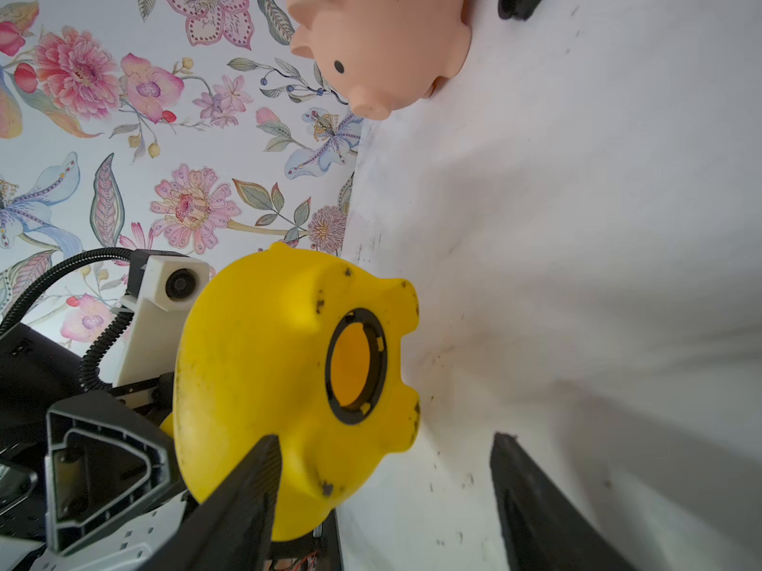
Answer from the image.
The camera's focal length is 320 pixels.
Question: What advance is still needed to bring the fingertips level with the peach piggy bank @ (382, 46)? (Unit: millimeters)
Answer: 155 mm ahead.

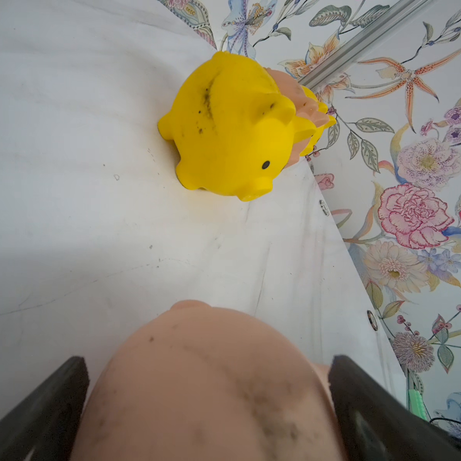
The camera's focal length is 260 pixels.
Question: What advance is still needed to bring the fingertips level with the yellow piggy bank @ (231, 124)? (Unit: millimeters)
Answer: 137 mm ahead.

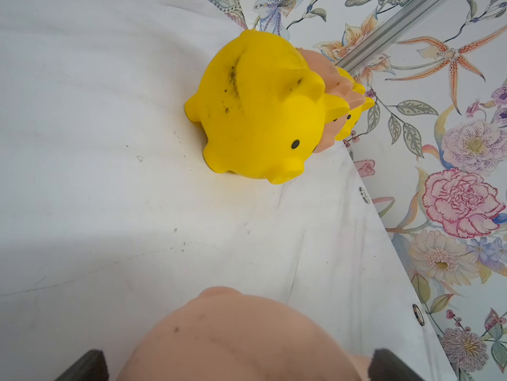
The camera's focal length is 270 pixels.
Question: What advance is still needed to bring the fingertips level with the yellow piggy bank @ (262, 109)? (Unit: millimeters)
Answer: 138 mm ahead.

